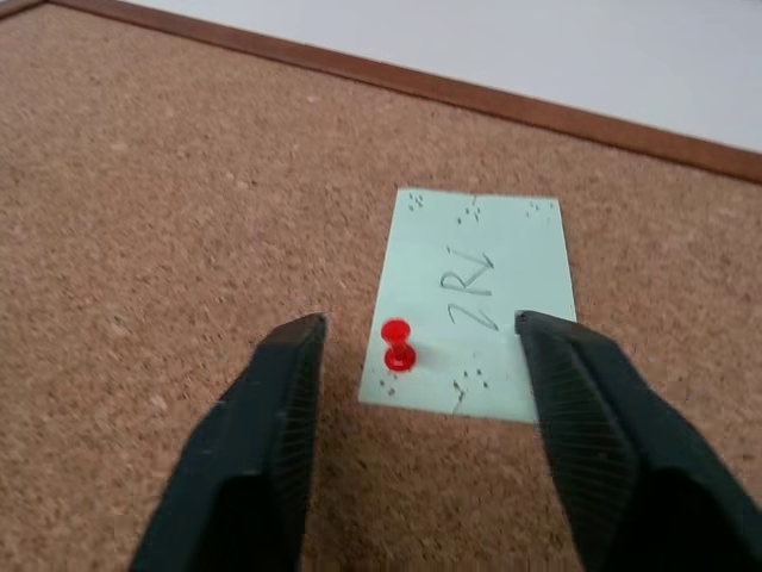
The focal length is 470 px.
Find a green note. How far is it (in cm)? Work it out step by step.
Pixel: (475, 300)
Opposite edges: (378, 291), (576, 315)
Size in the image = sqrt((576 - 378)^2 + (315 - 291)^2) = 199 px
Physical size ≈ 5.1 cm
Depth = focal length * physical size / size in the image = 470 * 5.1 / 199 = 12.0 cm
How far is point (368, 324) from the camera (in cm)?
11.7
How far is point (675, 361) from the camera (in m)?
0.111
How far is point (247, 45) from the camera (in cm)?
21.8
